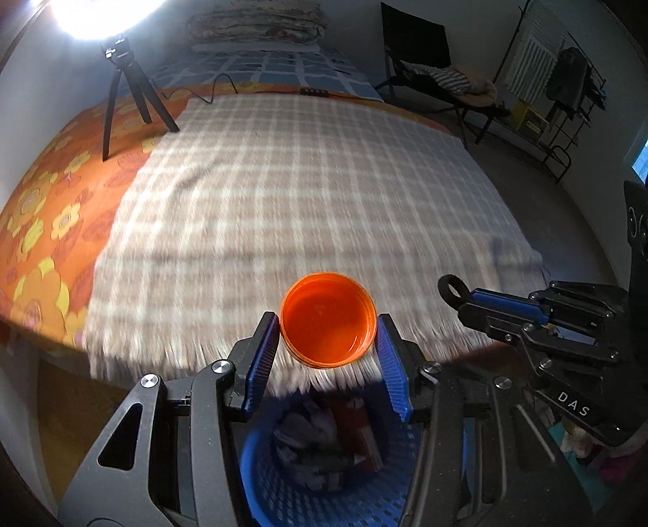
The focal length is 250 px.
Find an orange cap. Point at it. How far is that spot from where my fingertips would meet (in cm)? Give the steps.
Where the fingertips would meet: pixel (324, 321), depth: about 13.1 cm
Orange cap: pixel (327, 315), depth: about 13.0 cm
Ahead = object depth - fingertip depth = 13.0 - 13.1 = -0.1 cm
Right of the fingertips: about 0.2 cm
Down from the fingertips: about -0.4 cm
Straight-line distance = sqrt(ahead^2 + right^2 + down^2) = sqrt((-0.1)^2 + 0.2^2 + (-0.4)^2) = 0.5 cm
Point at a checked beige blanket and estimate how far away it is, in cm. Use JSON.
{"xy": [268, 191], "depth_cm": 28.4}
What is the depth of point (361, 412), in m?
0.355
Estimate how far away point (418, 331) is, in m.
0.225
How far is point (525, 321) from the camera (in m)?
0.103
